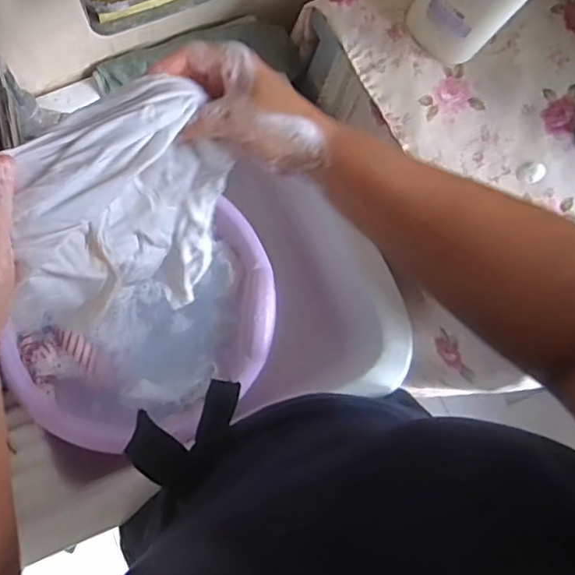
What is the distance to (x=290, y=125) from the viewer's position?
1.216 feet

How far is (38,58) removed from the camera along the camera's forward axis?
0.612 m

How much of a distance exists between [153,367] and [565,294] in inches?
19.61

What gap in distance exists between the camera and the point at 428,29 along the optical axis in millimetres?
657

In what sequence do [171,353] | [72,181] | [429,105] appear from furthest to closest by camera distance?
[171,353]
[429,105]
[72,181]

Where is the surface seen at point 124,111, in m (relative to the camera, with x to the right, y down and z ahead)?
(-0.102, -0.110, 0.340)

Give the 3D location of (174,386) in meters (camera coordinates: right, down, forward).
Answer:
(-0.145, 0.118, 0.726)

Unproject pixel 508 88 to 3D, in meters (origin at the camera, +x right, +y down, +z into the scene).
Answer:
(0.230, -0.220, 0.672)

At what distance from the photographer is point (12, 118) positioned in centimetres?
44.6

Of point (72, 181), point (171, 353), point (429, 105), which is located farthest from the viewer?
point (171, 353)

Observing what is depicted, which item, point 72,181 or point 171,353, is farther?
point 171,353

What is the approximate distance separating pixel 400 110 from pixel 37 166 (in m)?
0.437

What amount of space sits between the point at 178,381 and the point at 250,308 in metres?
0.127

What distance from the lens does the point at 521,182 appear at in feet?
2.184

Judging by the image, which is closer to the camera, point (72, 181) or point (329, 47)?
point (72, 181)

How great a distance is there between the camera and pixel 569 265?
13.73 inches

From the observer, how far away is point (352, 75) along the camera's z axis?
65.5cm

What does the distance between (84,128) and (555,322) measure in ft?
0.944

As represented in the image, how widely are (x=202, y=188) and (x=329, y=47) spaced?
0.978 ft

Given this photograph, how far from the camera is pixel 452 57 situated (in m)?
0.665

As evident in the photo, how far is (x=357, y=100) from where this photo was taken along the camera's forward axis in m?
0.666

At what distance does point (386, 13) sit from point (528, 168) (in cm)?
22.8
